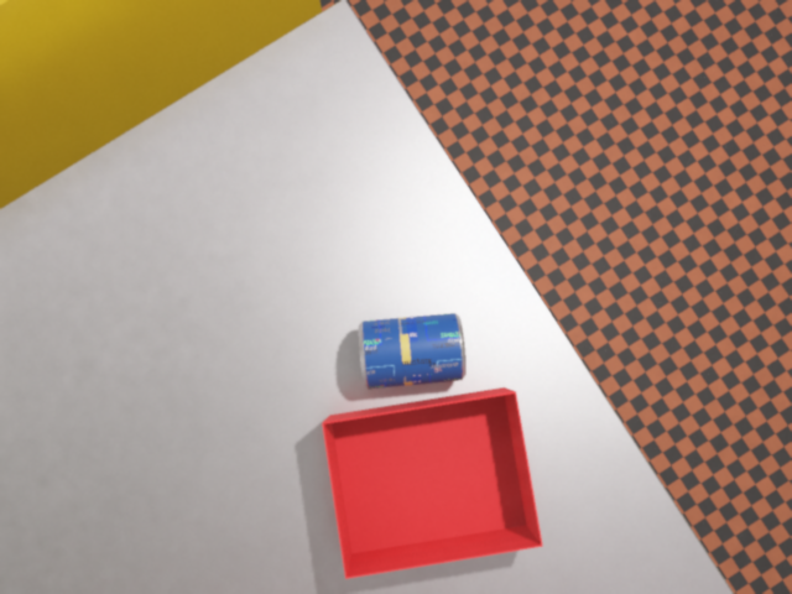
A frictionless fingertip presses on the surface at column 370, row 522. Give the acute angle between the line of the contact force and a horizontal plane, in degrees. 90
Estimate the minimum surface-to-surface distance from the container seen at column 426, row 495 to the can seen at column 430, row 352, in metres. 0.017
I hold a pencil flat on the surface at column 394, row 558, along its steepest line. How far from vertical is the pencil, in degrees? 0
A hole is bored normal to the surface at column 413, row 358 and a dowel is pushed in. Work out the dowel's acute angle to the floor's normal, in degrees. 12
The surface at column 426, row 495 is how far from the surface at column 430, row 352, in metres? 0.176
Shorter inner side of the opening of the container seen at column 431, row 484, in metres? 0.153
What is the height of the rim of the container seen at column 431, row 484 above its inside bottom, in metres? 0.077
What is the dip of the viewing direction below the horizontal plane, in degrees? 86
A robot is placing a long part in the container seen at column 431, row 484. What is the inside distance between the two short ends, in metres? 0.197
